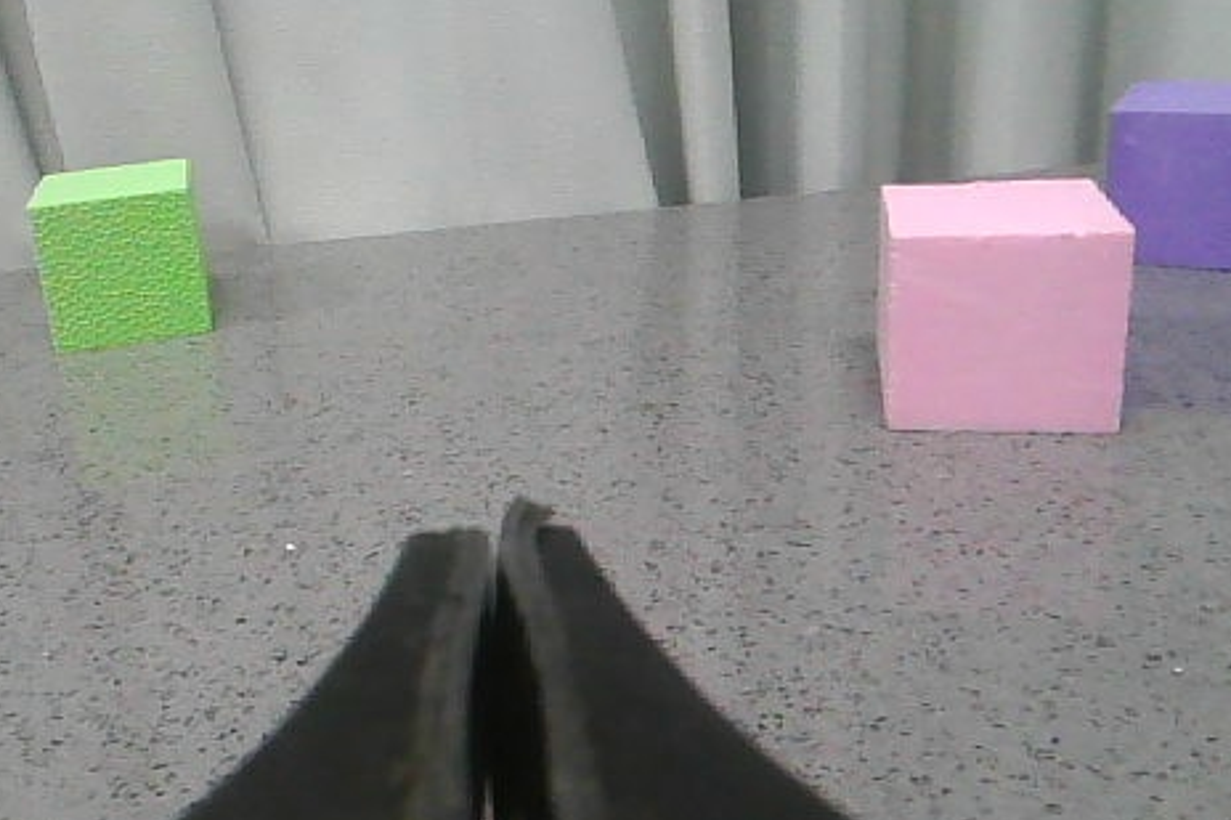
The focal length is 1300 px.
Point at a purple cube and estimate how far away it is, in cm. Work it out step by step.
Position in the image: (1205, 147)
Opposite edges: (1193, 267), (1207, 82)
Size in the image = √((1207 - 1193)² + (267 - 82)²) = 186 px
Real size ≈ 7.3 cm
Distance from the camera = focal length × real size / size in the image = 1300 × 7.3 / 186 = 51.0 cm
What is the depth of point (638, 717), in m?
0.082
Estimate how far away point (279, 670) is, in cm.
29.4
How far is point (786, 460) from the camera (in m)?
0.371
